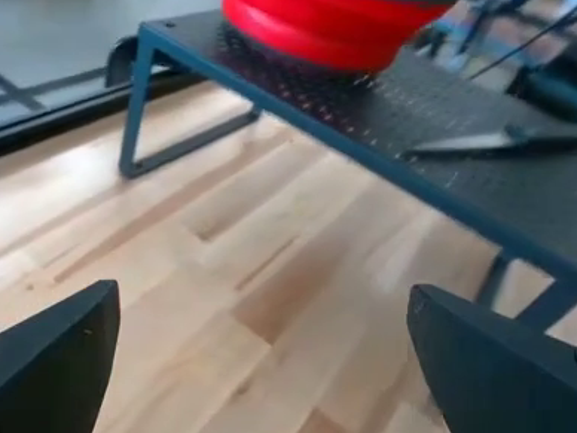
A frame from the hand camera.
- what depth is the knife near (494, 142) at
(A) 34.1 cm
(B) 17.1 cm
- (A) 34.1 cm
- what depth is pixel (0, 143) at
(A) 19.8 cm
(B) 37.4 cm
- (B) 37.4 cm
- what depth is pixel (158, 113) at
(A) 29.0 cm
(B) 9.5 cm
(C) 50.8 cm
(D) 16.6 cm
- (C) 50.8 cm
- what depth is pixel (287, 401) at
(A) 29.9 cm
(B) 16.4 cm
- (A) 29.9 cm
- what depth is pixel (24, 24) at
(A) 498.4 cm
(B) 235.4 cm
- (B) 235.4 cm
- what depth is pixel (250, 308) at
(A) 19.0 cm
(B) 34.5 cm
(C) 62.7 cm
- (B) 34.5 cm
